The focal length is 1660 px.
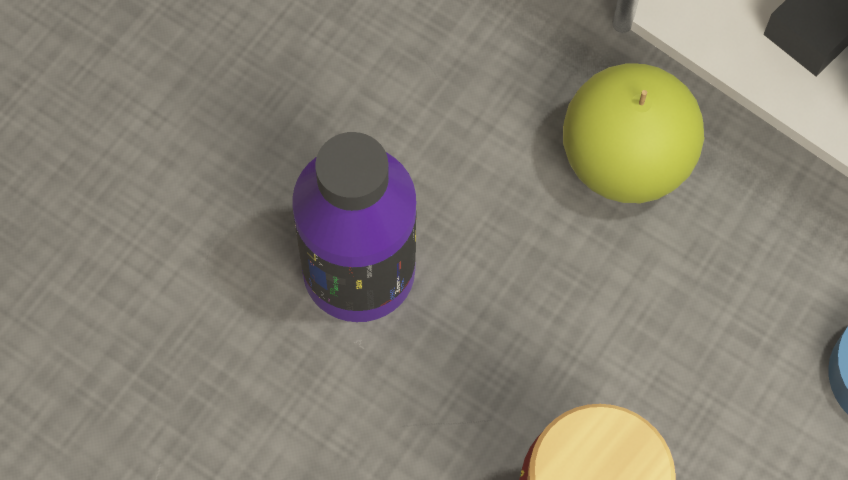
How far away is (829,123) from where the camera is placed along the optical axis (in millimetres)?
811

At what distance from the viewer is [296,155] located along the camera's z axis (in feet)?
2.660

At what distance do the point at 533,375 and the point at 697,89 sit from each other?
0.173 m

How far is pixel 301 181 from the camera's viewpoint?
0.712m

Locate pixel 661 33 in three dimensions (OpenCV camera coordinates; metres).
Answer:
(0.119, -0.103, 0.830)

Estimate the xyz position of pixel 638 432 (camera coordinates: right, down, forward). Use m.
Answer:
(0.085, 0.076, 0.660)

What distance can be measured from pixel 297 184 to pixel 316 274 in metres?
0.047

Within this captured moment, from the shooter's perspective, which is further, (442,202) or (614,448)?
(442,202)

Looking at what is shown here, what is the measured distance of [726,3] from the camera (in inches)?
32.97

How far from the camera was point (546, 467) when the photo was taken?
65.3 cm

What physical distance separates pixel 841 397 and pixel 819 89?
6.23 inches

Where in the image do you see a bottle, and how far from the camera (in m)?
(356,228), 0.696 m

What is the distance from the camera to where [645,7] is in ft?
2.743

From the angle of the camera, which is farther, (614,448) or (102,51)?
(102,51)

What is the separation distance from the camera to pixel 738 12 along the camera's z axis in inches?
32.89

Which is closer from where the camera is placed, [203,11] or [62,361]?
[62,361]

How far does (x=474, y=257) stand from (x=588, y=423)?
0.495 feet

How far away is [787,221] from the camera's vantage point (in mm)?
800
